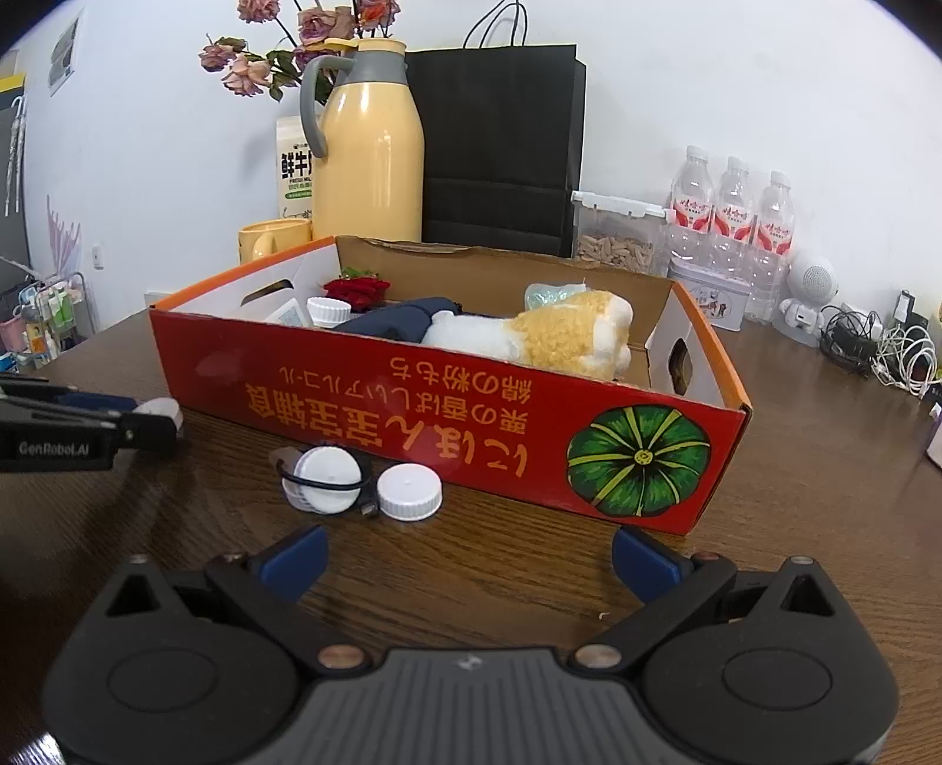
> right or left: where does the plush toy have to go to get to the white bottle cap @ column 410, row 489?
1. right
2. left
2.
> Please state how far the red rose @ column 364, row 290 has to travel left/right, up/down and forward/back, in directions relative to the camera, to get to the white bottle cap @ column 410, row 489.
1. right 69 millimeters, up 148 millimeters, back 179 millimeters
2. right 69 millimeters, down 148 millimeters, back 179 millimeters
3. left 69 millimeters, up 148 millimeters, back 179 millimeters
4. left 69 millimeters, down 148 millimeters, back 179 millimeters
2.
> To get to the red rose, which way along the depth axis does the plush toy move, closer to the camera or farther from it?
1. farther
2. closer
1.
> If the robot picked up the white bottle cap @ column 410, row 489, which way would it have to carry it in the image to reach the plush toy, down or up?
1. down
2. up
2.
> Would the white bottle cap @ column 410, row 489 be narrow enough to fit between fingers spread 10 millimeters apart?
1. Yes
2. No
2.
